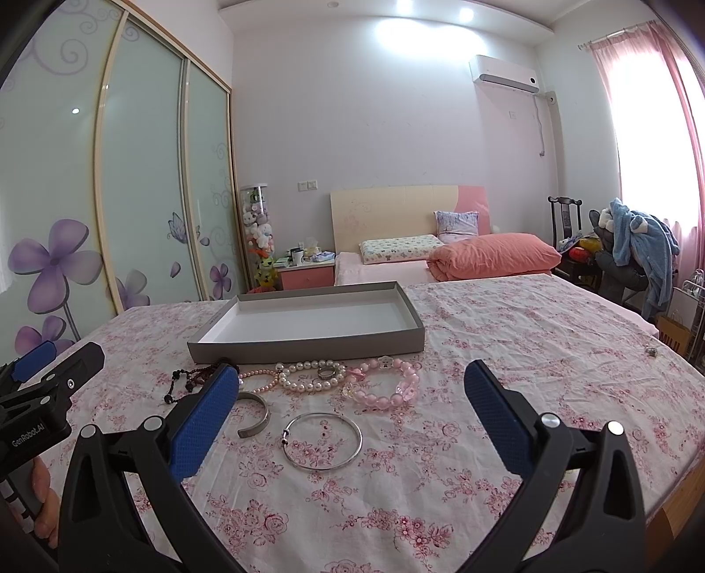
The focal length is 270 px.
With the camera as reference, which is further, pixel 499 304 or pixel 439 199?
pixel 439 199

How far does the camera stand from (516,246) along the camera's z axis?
1.249 meters

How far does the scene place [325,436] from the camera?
21.3 cm

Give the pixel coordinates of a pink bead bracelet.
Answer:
[388, 388]

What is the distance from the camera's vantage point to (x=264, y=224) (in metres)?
2.210

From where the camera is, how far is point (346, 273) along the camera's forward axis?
6.094 feet

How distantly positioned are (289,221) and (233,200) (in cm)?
56.2

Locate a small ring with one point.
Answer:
[326,373]

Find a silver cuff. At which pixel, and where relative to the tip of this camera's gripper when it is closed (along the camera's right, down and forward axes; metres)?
(258, 412), offset (-0.097, 0.093, 0.116)

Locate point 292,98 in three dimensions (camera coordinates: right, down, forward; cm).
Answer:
(-55.6, -175.1, 204.9)

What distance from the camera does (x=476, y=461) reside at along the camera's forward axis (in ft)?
0.537

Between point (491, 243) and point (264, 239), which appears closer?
point (491, 243)

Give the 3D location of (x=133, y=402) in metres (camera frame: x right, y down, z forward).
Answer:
(-0.278, 0.148, 0.238)

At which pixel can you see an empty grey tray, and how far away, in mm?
[308, 346], 324 mm

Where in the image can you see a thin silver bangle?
(322, 440)

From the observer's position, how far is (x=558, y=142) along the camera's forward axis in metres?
2.100

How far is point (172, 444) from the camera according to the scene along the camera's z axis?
5.4 centimetres

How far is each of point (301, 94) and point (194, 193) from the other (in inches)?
54.17

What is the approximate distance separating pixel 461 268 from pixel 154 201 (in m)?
1.668

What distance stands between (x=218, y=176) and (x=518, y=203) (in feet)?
9.513

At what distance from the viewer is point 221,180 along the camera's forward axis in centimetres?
199.1

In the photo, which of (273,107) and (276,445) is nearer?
(276,445)
